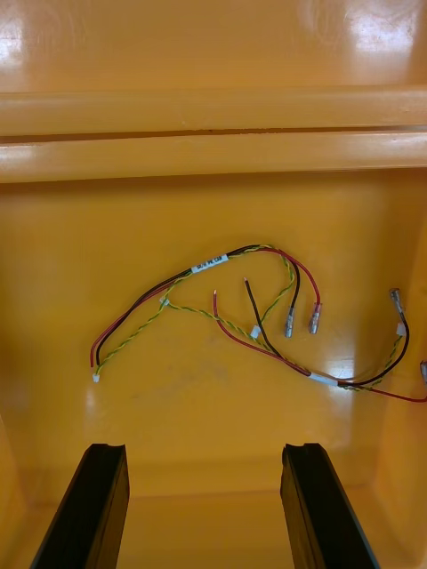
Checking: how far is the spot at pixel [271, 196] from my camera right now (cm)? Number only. 21.2
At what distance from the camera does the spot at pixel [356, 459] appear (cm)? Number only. 29.6
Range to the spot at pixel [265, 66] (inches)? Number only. 7.4
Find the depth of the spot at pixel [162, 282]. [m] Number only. 0.227
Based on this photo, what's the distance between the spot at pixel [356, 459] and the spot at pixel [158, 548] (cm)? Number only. 17.5
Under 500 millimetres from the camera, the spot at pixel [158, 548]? yes
